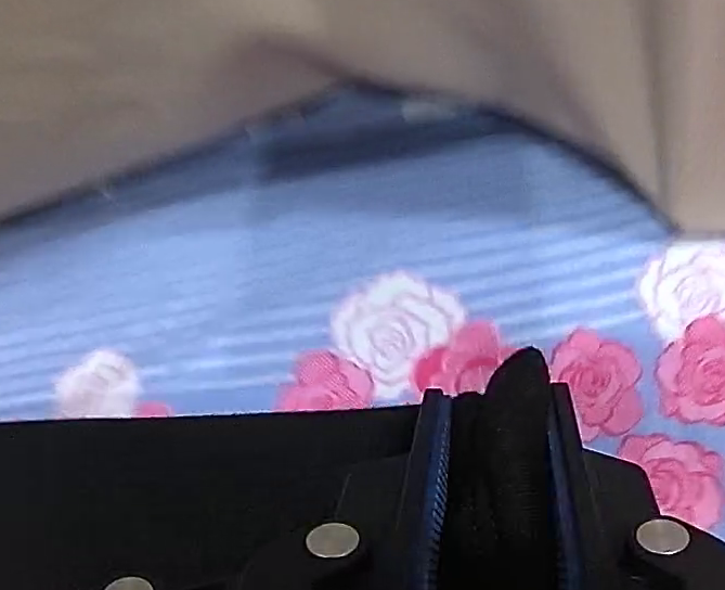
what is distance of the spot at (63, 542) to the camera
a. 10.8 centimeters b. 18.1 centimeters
b
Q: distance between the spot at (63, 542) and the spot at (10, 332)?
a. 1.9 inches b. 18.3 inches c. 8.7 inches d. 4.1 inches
d
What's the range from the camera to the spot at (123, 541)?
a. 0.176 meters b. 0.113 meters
a
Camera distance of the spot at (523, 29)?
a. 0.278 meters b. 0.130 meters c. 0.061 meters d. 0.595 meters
b
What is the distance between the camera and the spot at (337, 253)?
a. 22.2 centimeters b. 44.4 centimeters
a
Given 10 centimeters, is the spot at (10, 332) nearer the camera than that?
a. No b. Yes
a
